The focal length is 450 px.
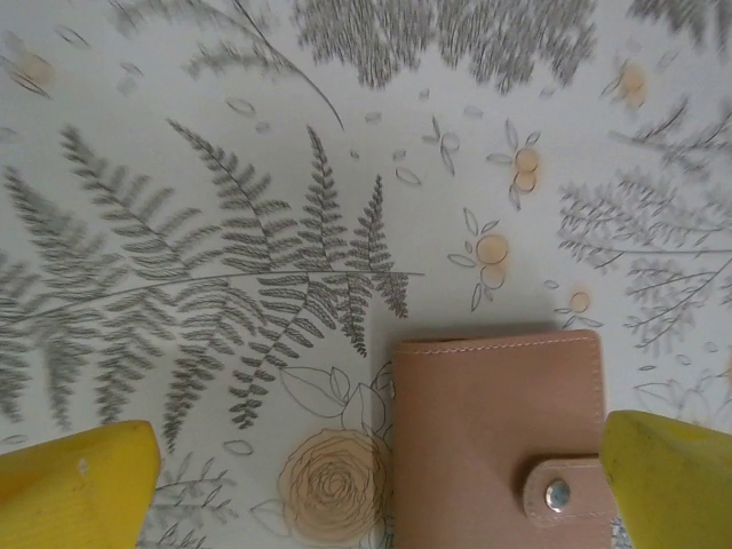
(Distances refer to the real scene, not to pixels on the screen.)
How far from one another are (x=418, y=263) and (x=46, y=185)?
0.118 meters

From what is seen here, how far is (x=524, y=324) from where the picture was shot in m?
0.168

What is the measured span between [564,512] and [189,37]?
0.645 ft

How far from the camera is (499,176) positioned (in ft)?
0.545

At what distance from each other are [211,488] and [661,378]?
0.587 feet

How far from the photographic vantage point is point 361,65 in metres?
0.154

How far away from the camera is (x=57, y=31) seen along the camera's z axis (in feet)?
0.431

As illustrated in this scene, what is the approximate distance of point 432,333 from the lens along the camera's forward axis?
0.159m

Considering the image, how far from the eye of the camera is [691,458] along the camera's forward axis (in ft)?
0.228

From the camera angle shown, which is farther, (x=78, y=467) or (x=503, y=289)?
(x=503, y=289)

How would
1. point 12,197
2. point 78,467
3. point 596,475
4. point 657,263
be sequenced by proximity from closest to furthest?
1. point 78,467
2. point 12,197
3. point 596,475
4. point 657,263

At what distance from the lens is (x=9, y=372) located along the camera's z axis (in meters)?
0.128

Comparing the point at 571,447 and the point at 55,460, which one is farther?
the point at 571,447

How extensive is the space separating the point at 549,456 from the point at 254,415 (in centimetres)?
9.9

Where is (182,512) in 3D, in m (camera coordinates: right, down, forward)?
(-0.059, 0.075, 0.139)

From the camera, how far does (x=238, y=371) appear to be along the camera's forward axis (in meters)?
0.143

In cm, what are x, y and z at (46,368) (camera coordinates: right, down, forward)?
(-9.6, 2.8, 13.0)
